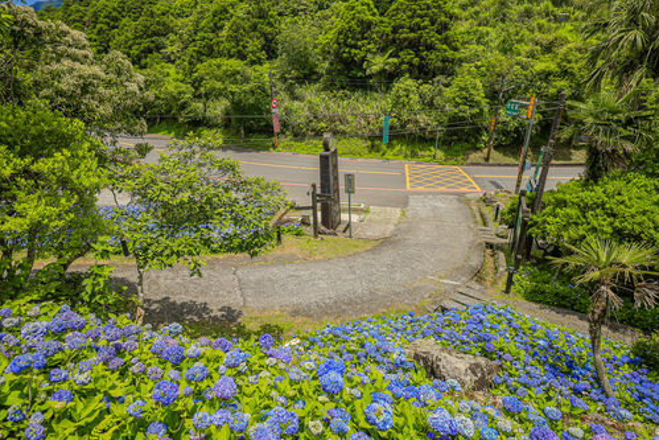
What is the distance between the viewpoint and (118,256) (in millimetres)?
11176

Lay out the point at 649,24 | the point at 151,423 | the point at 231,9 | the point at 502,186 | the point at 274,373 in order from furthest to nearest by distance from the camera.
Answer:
the point at 231,9, the point at 502,186, the point at 649,24, the point at 274,373, the point at 151,423

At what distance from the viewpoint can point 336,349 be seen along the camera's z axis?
5400 millimetres

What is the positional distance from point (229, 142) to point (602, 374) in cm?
3326

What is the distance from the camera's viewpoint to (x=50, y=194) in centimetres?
507

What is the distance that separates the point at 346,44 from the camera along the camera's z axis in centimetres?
3241

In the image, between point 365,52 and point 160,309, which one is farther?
point 365,52

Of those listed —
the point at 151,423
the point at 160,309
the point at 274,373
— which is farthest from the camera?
the point at 160,309

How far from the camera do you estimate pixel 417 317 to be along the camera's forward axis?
7896 mm

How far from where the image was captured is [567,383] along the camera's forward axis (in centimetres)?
523

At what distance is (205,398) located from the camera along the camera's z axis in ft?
8.29

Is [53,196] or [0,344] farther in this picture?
[53,196]

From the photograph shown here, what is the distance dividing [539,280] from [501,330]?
4644 mm

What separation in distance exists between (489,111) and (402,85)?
7377 mm

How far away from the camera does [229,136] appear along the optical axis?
34.5 m

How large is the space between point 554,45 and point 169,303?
34529 mm

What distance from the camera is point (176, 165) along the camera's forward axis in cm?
672

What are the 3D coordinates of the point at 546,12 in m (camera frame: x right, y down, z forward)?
(24.51, -23.52, 38.23)

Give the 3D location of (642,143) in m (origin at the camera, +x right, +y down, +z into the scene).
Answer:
(9.13, -2.24, 9.94)

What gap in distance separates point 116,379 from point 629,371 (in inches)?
312

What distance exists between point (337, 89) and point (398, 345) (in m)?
31.4

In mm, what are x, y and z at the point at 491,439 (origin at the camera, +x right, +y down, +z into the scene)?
(1226, 1657, 2563)
